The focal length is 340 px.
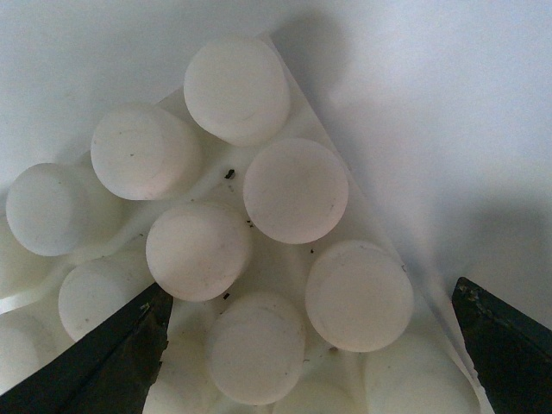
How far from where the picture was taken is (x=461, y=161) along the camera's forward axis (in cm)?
9.8

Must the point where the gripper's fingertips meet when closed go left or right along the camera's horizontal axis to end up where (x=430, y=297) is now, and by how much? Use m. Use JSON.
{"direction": "right", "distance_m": 0.038}

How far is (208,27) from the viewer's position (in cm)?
10.5

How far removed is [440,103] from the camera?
0.320 ft

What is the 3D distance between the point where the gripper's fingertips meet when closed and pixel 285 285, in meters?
0.006

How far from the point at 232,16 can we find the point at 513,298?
0.118m

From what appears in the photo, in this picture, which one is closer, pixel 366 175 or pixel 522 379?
pixel 522 379

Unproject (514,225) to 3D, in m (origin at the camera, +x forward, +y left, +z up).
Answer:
(0.097, -0.068, -0.004)

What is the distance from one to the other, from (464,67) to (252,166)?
2.66 inches

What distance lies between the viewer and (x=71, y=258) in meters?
0.110

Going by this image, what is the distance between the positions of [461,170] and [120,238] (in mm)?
106

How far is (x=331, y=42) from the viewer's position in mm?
101

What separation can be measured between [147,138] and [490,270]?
0.102 metres

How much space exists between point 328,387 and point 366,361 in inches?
0.56

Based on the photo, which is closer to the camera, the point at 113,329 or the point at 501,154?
the point at 113,329

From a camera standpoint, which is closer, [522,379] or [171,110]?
[522,379]

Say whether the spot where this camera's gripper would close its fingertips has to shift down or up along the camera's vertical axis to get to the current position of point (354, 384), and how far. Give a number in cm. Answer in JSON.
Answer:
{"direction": "down", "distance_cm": 2.9}

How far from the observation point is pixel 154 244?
3.40 inches

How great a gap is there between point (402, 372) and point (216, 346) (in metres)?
0.047

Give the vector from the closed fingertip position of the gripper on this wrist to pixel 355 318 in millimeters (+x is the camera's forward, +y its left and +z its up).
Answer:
(-19, -11, -3)

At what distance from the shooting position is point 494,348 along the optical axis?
0.083m

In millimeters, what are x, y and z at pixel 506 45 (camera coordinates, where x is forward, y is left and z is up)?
(94, -64, 46)

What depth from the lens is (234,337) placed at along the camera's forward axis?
0.282ft

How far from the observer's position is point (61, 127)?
0.364 ft

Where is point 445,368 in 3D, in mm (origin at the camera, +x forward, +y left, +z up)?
(84, -42, -39)
